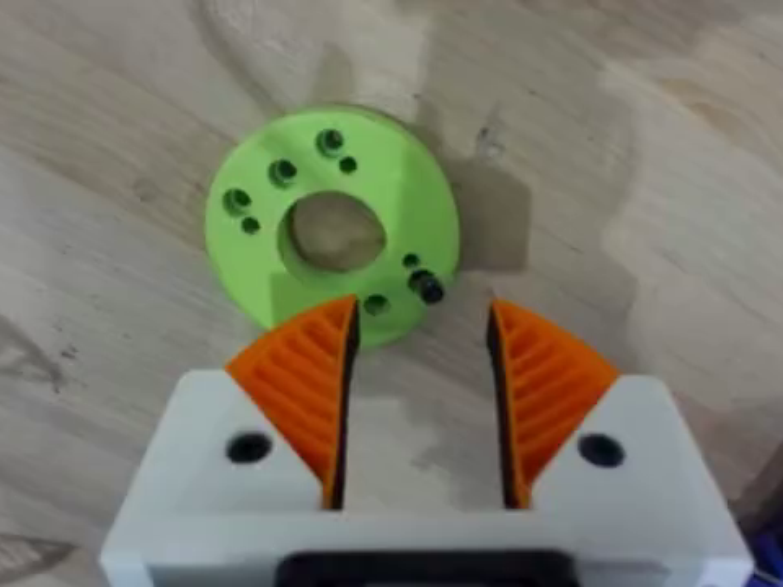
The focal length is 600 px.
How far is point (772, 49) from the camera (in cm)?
20.6
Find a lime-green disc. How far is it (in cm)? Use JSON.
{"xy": [327, 149], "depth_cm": 20.1}
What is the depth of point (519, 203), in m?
0.23
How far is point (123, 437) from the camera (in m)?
0.27
